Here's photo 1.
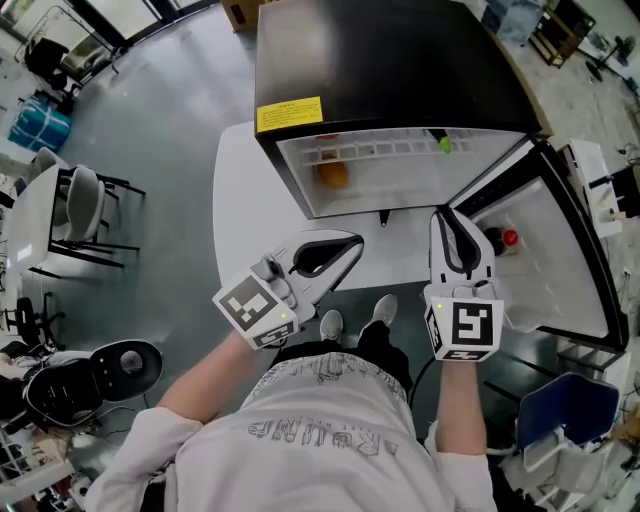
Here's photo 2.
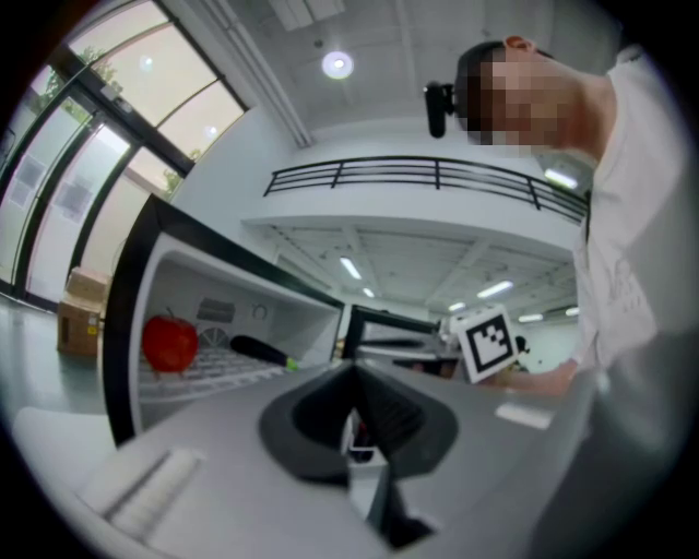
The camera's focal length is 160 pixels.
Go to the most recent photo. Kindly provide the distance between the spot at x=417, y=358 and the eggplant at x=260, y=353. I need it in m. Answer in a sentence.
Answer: The vector from the spot at x=417, y=358 to the eggplant at x=260, y=353 has a length of 0.31 m.
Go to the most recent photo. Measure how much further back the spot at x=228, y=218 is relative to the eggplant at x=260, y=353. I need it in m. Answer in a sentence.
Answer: The spot at x=228, y=218 is more remote from the camera than the eggplant at x=260, y=353 by 2.03 m.
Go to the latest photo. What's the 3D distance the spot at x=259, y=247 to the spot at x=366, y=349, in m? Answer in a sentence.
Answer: From the spot at x=259, y=247 to the spot at x=366, y=349 it is 3.54 m.
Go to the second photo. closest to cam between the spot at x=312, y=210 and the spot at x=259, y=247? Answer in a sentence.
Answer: The nearer to the camera, of the spot at x=312, y=210 and the spot at x=259, y=247, is the spot at x=312, y=210.
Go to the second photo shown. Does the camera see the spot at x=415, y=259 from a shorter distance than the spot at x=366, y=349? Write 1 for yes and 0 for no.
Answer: 0
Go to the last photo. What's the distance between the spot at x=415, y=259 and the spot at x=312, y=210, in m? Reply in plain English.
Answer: Straight-line distance, the spot at x=415, y=259 to the spot at x=312, y=210: 2.13 m.
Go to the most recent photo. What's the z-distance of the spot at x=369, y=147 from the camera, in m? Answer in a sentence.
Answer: Measured from the camera, the spot at x=369, y=147 is 2.62 m away.
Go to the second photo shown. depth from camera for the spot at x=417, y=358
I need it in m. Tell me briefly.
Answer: The spot at x=417, y=358 is at a depth of 0.17 m.
